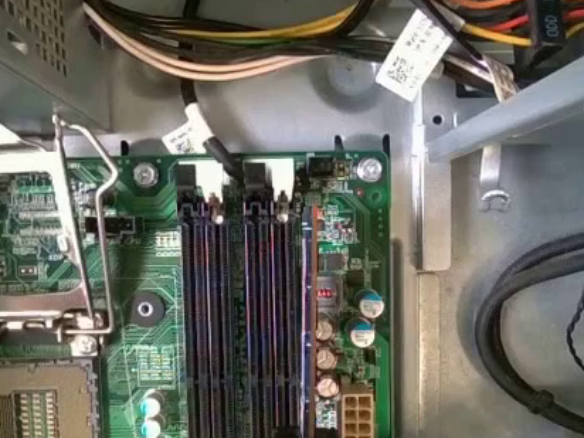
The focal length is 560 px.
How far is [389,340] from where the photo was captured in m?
0.185

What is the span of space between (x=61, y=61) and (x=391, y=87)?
90 millimetres

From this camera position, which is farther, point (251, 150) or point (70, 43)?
point (251, 150)

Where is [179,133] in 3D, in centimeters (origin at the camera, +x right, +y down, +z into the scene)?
(-3.8, -2.8, 18.9)

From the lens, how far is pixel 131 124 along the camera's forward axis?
0.191 metres

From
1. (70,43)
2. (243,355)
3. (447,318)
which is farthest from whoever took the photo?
(447,318)

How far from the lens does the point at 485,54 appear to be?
16.0cm

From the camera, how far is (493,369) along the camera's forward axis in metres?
0.194

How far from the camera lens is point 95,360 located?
0.178 meters

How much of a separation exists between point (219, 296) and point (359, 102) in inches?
3.21

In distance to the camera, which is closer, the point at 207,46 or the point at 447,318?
the point at 207,46

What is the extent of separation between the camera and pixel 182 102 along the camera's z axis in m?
0.191

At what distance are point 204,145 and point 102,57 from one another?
4.6 cm

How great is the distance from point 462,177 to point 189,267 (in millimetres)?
99

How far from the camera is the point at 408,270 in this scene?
195 millimetres

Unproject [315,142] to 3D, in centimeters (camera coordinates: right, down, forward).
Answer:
(0.8, -2.6, 19.5)

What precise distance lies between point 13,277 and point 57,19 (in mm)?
83

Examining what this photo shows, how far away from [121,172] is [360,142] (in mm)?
80

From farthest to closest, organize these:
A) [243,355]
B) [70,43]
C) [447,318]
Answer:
[447,318] > [243,355] > [70,43]

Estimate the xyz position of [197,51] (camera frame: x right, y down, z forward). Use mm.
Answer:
(-30, -52, 181)

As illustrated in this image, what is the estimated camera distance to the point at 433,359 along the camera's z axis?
0.199 meters

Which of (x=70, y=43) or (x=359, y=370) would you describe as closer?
(x=70, y=43)

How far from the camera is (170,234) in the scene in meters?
0.181
